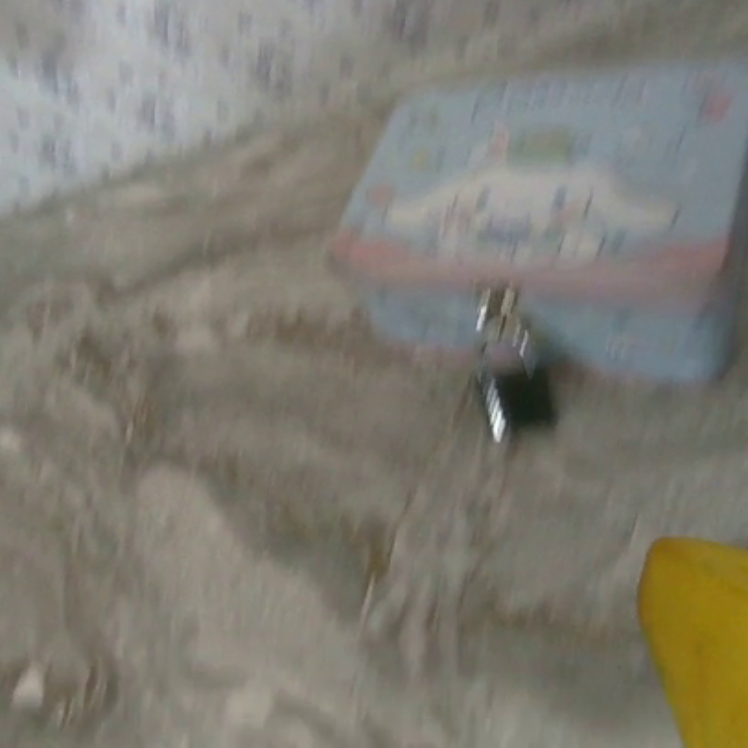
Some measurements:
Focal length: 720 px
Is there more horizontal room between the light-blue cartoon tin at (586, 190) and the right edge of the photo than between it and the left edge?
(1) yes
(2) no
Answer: (2) no
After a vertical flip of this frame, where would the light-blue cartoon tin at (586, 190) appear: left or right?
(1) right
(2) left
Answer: (1) right
